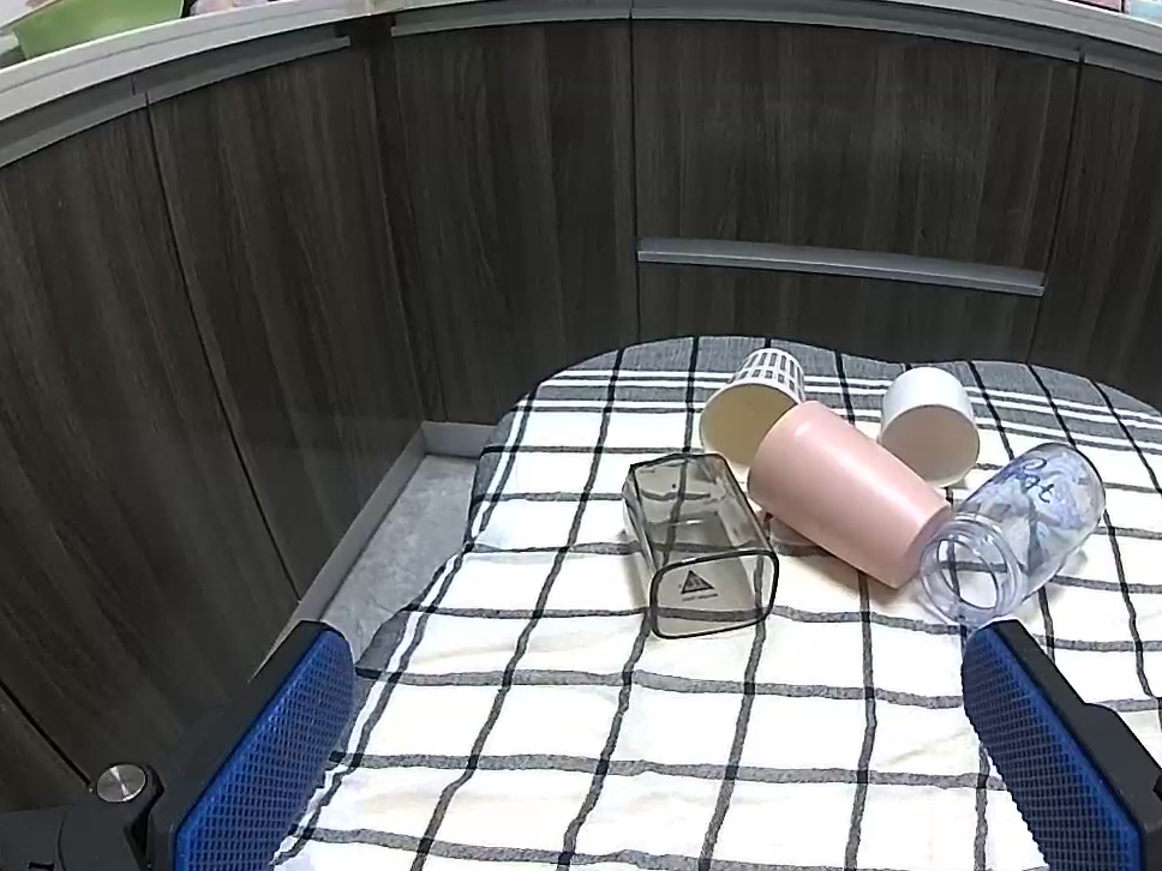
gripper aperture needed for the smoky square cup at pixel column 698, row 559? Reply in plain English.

My estimate is 6.7 centimetres.

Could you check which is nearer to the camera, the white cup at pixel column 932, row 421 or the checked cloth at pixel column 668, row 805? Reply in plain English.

The checked cloth.

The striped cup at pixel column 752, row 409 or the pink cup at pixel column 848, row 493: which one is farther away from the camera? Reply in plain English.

The striped cup, by depth.

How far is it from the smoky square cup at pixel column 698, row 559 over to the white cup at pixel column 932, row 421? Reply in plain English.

Roughly 20.0 centimetres.

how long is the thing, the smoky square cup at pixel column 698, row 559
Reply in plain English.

My estimate is 10.5 centimetres.

